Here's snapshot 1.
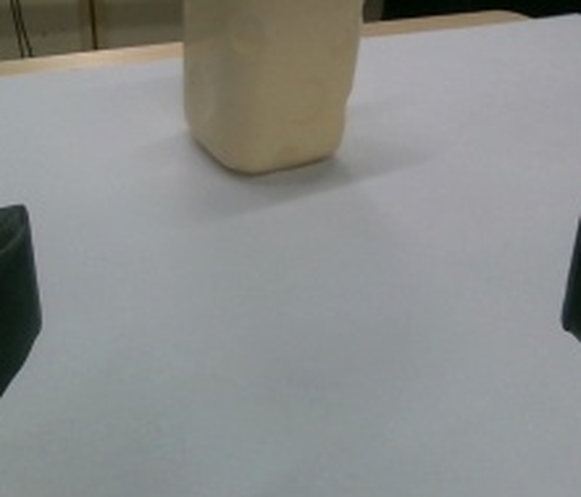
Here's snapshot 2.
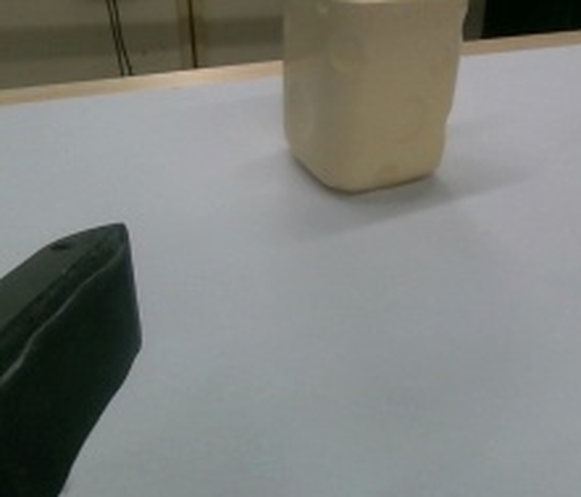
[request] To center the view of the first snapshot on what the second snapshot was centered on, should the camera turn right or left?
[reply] left
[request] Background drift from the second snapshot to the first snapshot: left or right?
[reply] left
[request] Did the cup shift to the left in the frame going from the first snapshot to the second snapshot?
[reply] no
